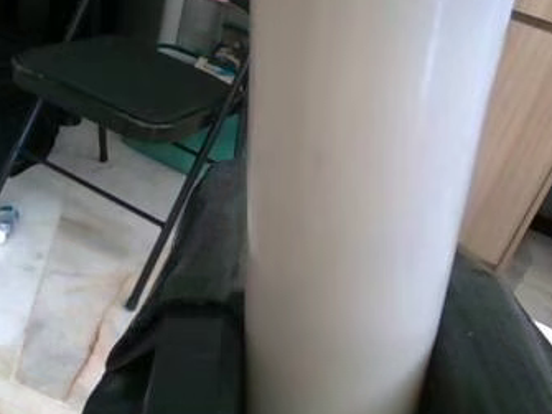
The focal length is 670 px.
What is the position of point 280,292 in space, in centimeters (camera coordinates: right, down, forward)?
(0.0, 0.9, 6.5)

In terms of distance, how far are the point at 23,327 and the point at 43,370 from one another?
11.1cm

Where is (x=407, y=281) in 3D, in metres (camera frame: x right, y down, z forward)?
(0.012, 0.007, 0.062)

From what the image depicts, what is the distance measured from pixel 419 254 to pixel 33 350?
127.0 cm

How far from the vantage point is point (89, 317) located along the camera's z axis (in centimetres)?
133.6

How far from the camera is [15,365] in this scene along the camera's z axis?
1172 mm

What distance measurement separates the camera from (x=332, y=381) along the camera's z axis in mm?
66

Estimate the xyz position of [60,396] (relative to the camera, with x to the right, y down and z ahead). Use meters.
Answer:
(-0.381, 0.337, 1.152)

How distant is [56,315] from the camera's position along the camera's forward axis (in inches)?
51.51

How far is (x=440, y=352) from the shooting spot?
68 millimetres

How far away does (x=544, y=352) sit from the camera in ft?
0.21

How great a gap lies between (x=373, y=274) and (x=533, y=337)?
0.059 ft

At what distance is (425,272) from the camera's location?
2.49 inches

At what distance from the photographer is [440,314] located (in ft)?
0.23

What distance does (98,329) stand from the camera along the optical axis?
131.8cm
